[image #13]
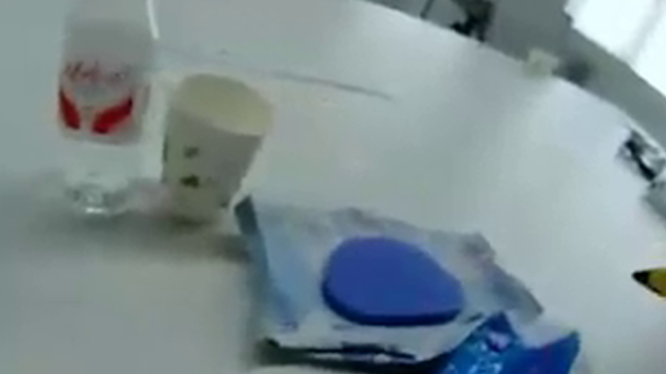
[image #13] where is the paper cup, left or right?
left
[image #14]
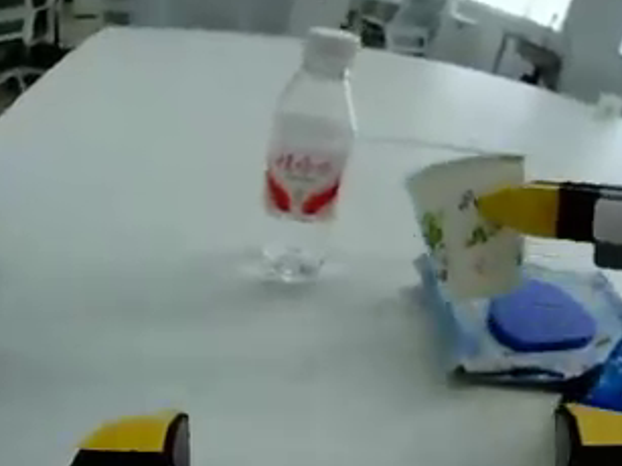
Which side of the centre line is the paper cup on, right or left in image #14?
right
